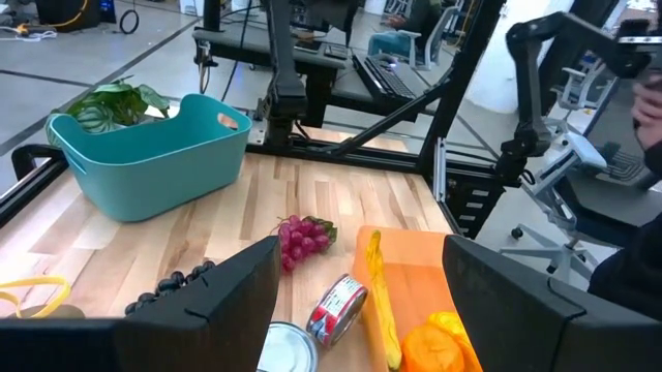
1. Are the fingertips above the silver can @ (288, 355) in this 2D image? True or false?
True.
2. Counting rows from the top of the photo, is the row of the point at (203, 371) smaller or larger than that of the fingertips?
The row number is larger for the point at (203, 371).
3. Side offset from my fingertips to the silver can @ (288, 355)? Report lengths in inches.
Probably 2.4 inches to the left.
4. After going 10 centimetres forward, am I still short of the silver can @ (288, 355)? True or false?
true
